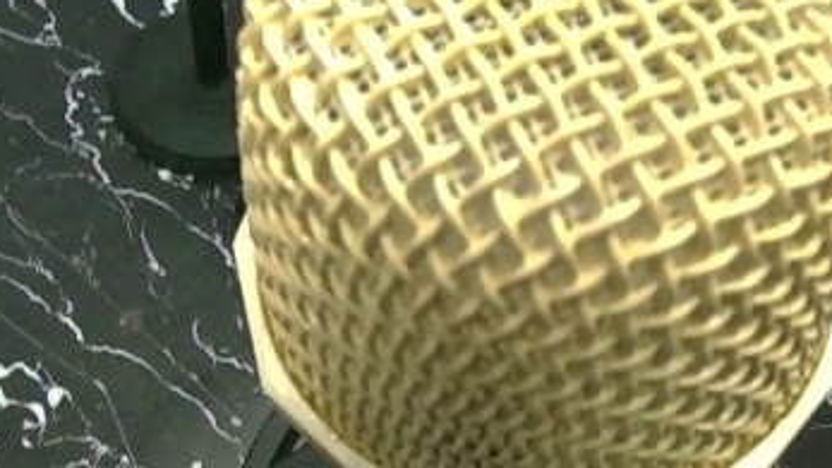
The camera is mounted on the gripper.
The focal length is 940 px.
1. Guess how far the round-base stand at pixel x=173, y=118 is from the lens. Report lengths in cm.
50.1 cm
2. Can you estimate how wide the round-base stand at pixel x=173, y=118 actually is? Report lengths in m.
0.056 m
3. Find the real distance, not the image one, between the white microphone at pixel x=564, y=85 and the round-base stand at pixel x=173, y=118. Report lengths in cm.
49.2 cm
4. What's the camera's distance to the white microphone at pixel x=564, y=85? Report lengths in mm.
58 mm
